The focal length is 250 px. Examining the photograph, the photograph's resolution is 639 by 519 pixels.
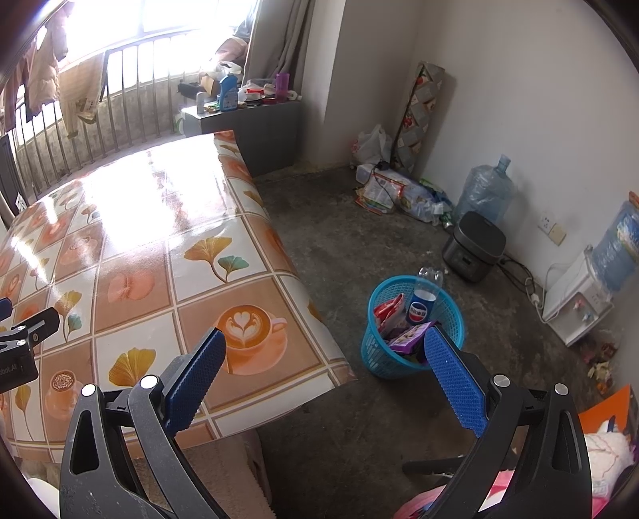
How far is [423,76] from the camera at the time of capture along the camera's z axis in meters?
0.969

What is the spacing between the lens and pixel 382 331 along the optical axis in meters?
0.575

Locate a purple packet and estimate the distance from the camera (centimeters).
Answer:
(411, 337), 50.0 centimeters

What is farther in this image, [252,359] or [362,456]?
[362,456]

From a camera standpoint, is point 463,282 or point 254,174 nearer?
point 463,282

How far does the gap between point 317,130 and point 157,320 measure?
4.295 ft

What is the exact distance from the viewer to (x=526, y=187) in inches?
36.53

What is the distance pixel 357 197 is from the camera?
120.6 centimetres

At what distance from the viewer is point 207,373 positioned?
0.090 metres

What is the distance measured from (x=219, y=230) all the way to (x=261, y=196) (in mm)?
927

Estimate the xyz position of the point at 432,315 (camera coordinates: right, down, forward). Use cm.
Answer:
(28.5, 14.6, 61.5)

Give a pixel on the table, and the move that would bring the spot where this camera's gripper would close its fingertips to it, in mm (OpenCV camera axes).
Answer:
(132, 248), offset (-223, -53, 84)

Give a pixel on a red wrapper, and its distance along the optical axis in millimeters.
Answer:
(386, 310), 581 millimeters

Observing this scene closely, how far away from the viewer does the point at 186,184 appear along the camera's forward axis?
30.4 cm

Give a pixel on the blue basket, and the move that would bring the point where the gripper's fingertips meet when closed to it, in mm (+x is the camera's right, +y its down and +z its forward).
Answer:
(375,355), offset (112, 184, 419)

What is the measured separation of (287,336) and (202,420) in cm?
9.1

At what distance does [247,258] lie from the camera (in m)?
0.224

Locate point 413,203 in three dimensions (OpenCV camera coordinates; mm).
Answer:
(434, -296, 1163)

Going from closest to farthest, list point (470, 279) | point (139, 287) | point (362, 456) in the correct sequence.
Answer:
point (139, 287)
point (362, 456)
point (470, 279)

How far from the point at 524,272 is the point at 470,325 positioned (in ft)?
2.163

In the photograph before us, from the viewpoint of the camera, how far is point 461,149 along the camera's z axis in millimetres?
1160

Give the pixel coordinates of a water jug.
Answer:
(485, 191)

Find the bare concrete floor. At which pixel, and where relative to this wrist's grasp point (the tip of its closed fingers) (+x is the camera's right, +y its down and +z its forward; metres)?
(359, 223), offset (0.139, -0.209, 0.940)
